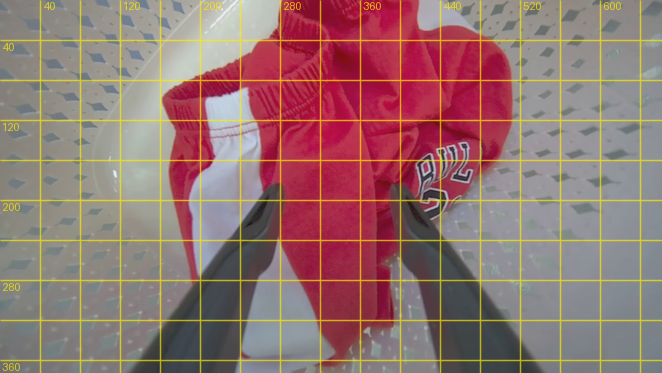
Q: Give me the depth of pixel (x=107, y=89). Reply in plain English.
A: From the viewpoint of this photo, pixel (x=107, y=89) is 13.2 centimeters away.
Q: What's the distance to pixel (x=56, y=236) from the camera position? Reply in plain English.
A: The range from the camera to pixel (x=56, y=236) is 11.4 centimeters.
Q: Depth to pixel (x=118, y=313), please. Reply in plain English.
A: The distance from the camera to pixel (x=118, y=313) is 11.7 centimeters.
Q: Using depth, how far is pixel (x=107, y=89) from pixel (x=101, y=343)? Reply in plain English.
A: A string stretched from pixel (x=107, y=89) to pixel (x=101, y=343) would measure 12.1 centimeters.
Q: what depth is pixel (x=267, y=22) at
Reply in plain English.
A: The range from the camera to pixel (x=267, y=22) is 17.7 centimeters.
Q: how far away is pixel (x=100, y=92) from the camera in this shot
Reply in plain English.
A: The camera is separated from pixel (x=100, y=92) by 12.9 centimeters.
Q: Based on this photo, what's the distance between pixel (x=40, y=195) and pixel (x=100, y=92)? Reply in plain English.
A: The distance separating pixel (x=40, y=195) and pixel (x=100, y=92) is roughly 5.7 centimeters.
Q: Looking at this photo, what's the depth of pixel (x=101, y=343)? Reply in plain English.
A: The distance between the lens and pixel (x=101, y=343) is 10.3 centimeters.
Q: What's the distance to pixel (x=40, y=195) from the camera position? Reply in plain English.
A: Along the camera's viewing axis, pixel (x=40, y=195) is 11.2 centimeters out.
